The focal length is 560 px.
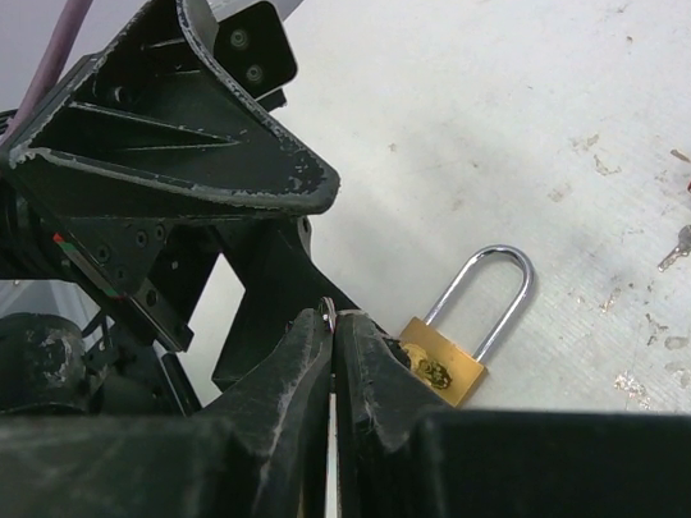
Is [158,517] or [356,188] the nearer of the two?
[158,517]

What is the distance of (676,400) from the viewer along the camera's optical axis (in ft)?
0.91

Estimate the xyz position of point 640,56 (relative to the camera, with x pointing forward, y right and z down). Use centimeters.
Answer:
(35.9, 19.2, -13.2)

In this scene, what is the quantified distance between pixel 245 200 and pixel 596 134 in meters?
0.30

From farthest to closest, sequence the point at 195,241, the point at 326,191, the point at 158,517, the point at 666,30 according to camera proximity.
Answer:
the point at 666,30
the point at 195,241
the point at 326,191
the point at 158,517

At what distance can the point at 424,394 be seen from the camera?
0.296 ft

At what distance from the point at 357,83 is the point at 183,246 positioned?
0.30 m

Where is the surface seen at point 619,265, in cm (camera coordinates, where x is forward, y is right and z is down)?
(31.6, 15.7, 0.4)

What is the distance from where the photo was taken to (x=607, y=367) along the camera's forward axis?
29.9 cm

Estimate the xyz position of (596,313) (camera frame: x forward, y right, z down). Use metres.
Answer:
(0.312, 0.141, 0.031)

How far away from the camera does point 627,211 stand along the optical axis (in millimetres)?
325

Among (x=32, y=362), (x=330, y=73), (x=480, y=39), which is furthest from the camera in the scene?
(x=330, y=73)

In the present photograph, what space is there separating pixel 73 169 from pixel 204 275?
0.10 meters

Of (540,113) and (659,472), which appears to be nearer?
(659,472)

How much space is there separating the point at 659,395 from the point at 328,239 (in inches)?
9.52

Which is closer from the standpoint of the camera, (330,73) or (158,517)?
(158,517)

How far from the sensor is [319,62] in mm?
515

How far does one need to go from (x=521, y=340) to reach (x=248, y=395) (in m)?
0.27

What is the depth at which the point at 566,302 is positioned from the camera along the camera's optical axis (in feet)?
1.06

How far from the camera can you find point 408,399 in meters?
0.09

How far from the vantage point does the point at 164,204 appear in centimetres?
13.8

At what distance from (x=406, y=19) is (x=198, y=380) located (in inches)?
13.76

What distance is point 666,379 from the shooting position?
284 mm
